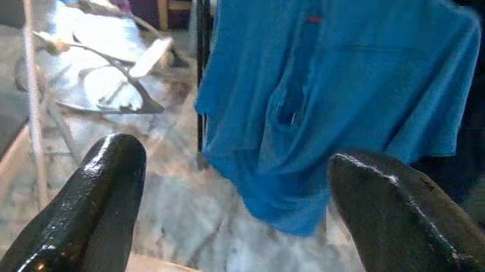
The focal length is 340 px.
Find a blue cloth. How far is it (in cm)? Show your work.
Location: (340, 56)
Endpoints: (209, 61), (460, 121)
Apparent size = √((460 - 209)² + (121 - 61)²) = 258 px
Physical size ≈ 40.0 cm
Depth = focal length · physical size / apparent size = 340 · 40.0 / 258 = 52.7 cm
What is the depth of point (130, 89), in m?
1.403
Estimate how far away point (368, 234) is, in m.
0.083
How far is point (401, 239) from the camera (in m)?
0.070
